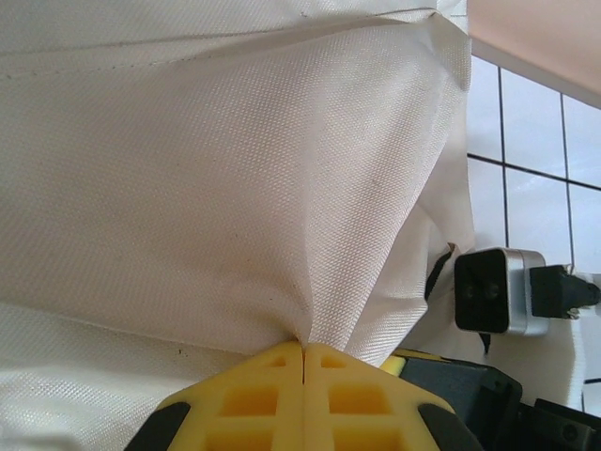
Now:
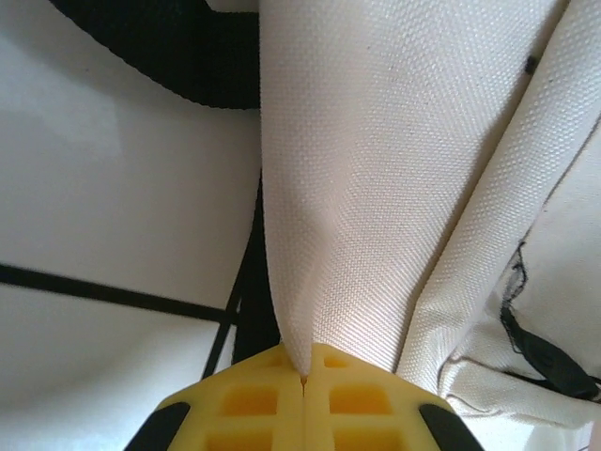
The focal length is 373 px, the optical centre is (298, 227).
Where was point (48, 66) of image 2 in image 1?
out of view
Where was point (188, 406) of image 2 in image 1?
on the gripper
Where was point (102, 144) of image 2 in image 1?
out of view
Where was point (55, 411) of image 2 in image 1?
out of view
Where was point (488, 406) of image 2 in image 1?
out of view
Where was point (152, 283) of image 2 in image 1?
out of view
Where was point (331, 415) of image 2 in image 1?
on the gripper
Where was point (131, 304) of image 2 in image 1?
out of view
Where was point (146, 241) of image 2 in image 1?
out of view
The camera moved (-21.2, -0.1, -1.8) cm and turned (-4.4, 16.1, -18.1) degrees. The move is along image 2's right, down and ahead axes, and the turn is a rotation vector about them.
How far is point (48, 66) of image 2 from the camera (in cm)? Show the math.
Match in image 1: out of view, so can't triangulate
Estimated depth ≈ 7.2 cm
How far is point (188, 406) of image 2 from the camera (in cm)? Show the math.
Match in image 1: it moves with the camera, so can't triangulate
Estimated depth ≈ 6.4 cm
